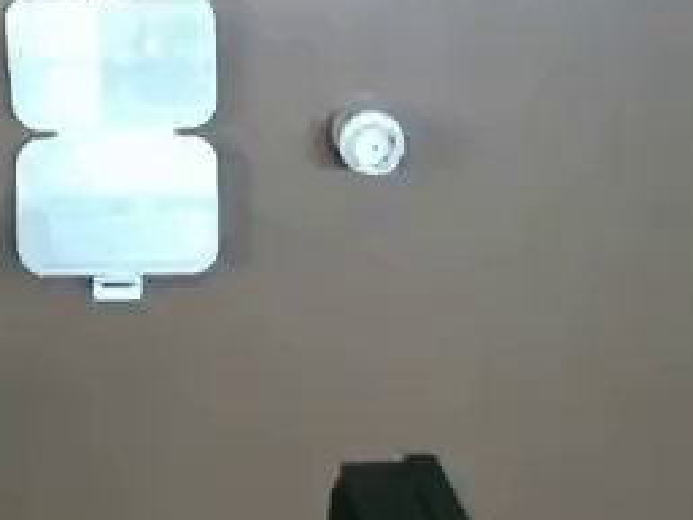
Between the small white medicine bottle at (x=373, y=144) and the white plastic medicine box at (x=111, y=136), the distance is 140 mm.
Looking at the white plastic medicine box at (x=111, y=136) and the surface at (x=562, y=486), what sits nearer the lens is the white plastic medicine box at (x=111, y=136).
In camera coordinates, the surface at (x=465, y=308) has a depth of 623 mm.
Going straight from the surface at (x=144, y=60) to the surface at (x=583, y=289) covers 283 mm.
